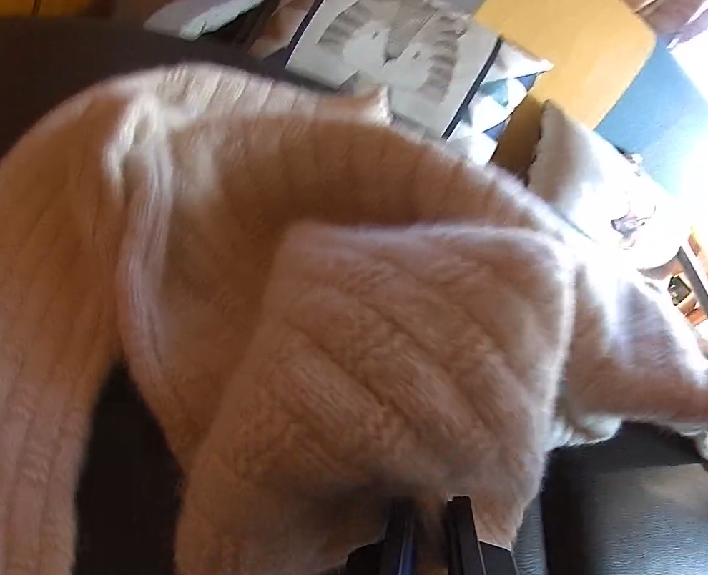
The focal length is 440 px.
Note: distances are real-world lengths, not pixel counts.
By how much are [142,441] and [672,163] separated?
49.72 inches

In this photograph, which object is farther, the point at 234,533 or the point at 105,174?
the point at 105,174

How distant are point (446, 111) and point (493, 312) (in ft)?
2.51

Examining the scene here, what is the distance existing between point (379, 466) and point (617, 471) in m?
0.26

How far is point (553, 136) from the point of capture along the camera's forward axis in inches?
31.83

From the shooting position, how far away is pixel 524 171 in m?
0.86

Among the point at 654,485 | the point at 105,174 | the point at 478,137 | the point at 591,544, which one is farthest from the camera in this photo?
the point at 478,137

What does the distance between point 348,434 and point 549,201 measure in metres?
0.83

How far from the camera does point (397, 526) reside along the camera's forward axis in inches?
3.50

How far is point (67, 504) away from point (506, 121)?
85.5cm

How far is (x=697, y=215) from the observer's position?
1.21m

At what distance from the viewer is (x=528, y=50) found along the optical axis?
803 millimetres

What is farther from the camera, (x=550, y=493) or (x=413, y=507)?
(x=550, y=493)

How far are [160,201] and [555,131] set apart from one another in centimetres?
85.6

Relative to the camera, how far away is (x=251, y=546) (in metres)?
0.10

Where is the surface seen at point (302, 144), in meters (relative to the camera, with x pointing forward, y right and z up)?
(0.176, -0.023, 0.060)

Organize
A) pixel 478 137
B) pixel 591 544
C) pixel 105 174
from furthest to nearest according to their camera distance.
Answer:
pixel 478 137, pixel 591 544, pixel 105 174

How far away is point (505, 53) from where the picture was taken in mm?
751

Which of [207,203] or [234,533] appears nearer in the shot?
[234,533]

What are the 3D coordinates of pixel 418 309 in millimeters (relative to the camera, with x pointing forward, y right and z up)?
(109, 16, -5)

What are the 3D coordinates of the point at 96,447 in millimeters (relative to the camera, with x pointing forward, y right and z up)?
(142, -103, -54)

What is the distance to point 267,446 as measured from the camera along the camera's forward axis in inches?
3.93

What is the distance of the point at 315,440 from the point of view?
98 mm
